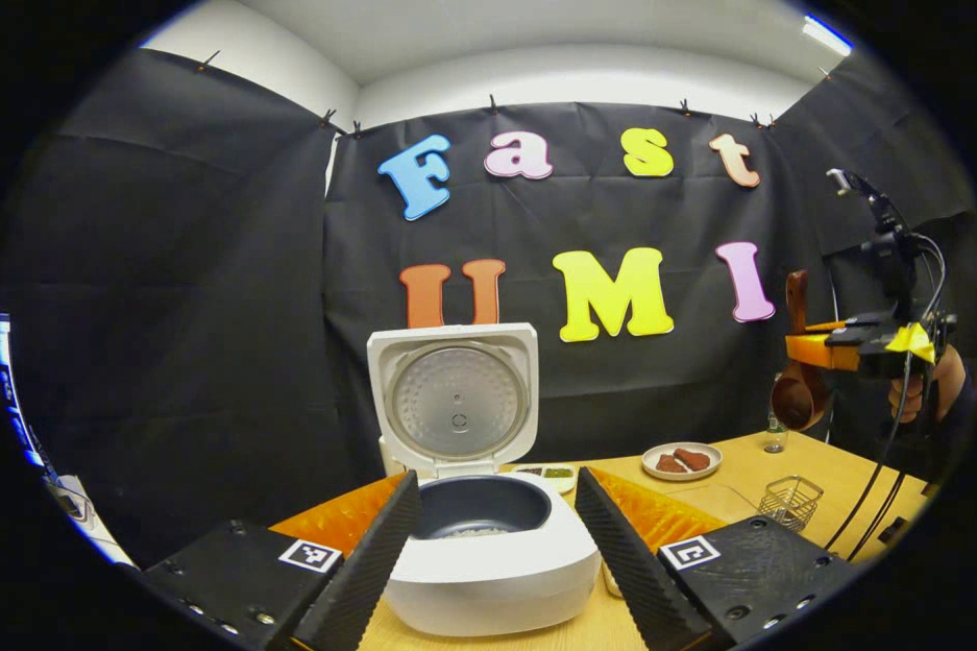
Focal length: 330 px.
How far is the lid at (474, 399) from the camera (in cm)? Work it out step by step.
True size ≈ 22.1 cm
Edge pixels: (376, 407), (537, 394)
Size in pixels = √((537 − 376)² + (407 − 394)²) = 162 px
Distance = focal length × true size ÷ size in pixels = 330 × 22.1 ÷ 162 = 45.0 cm
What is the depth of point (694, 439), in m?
0.861
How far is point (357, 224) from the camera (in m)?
0.986
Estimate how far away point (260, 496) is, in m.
0.578
